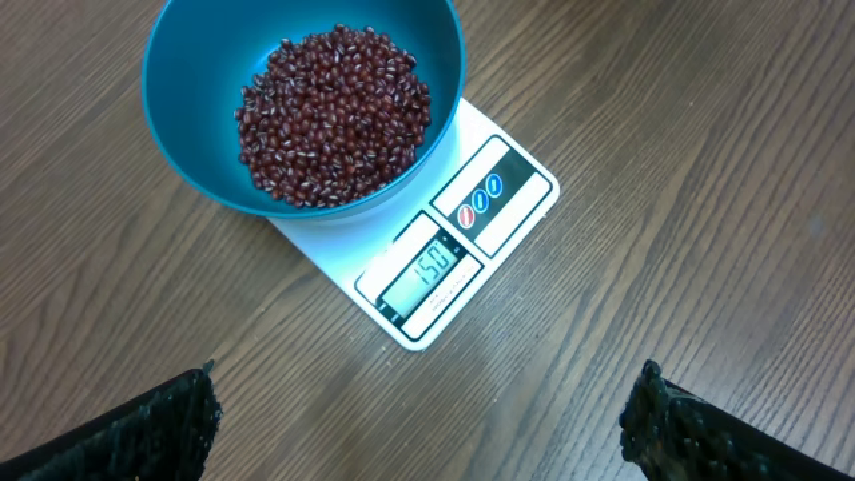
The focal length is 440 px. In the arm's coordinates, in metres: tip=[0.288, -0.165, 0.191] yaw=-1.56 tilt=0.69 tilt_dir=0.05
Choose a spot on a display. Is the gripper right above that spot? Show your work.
Display: pixel (422, 274)
Where the gripper would land: (438, 360)
Offset right in the picture ≈ -0.009 m
Offset up in the picture ≈ 0.054 m
Picture right, in the arm's axes = (cos(yaw), sin(yaw)) = (cos(-1.56), sin(-1.56)) = (0.011, -1.000)
Picture up, in the arm's axes = (-sin(yaw), cos(yaw)) = (1.000, 0.011)
Move = offset right · picture right + offset up · picture up = -0.009 · (0.011, -1.000) + 0.054 · (1.000, 0.011) = (0.054, 0.010) m
Target = tip + move = (0.288, -0.165) + (0.054, 0.010) = (0.342, -0.155) m
Length of the move = √(0.054² + 0.010²) = 0.055 m
Lined up (within 0.02 m)? 0.055 ≥ 0.02, so no
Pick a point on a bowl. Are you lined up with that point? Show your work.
Bowl: pixel (215, 38)
Where the gripper would land: (438, 360)
Offset right in the picture ≈ -0.133 m
Offset up in the picture ≈ 0.188 m
Picture right, in the arm's axes = (cos(yaw), sin(yaw)) = (cos(-1.56), sin(-1.56)) = (0.011, -1.000)
Picture up, in the arm's axes = (-sin(yaw), cos(yaw)) = (1.000, 0.011)
Move = offset right · picture right + offset up · picture up = -0.133 · (0.011, -1.000) + 0.188 · (1.000, 0.011) = (0.187, 0.135) m
Target = tip + move = (0.288, -0.165) + (0.187, 0.135) = (0.475, -0.030) m
Length of the move = √(0.187² + 0.135²) = 0.231 m
Lined up (within 0.02 m)? 0.231 ≥ 0.02, so no
